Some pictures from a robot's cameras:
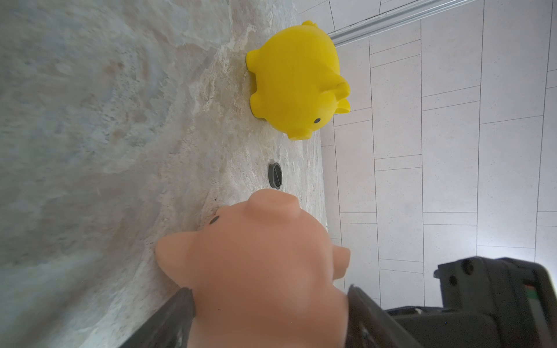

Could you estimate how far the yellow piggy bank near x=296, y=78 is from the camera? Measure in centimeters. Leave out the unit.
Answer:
20.7
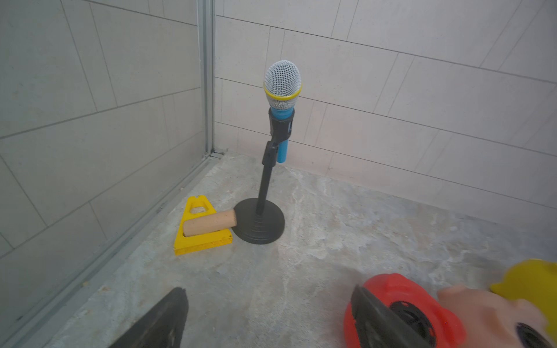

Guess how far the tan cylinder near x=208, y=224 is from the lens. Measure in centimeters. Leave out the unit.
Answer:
32.8
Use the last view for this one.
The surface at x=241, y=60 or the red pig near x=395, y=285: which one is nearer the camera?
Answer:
red pig near x=395, y=285
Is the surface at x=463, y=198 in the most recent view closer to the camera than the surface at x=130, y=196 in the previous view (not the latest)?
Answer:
Nope.
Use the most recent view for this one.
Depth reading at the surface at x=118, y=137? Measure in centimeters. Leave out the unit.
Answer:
33.3
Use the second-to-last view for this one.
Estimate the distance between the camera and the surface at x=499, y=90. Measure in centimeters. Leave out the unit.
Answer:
52.4
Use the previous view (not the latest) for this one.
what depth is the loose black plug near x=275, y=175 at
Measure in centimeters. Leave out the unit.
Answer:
28.4
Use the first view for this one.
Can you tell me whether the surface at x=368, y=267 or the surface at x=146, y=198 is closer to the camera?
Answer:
surface at x=146, y=198
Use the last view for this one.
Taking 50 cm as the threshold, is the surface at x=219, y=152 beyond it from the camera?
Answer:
Yep.
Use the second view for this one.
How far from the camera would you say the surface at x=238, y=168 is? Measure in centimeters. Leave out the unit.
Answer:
54.0
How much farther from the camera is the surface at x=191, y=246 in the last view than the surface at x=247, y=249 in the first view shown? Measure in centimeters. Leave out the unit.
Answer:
21.8
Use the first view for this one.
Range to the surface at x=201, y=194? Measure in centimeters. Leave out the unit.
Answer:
15.8
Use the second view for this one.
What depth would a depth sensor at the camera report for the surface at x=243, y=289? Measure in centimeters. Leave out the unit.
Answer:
28.5
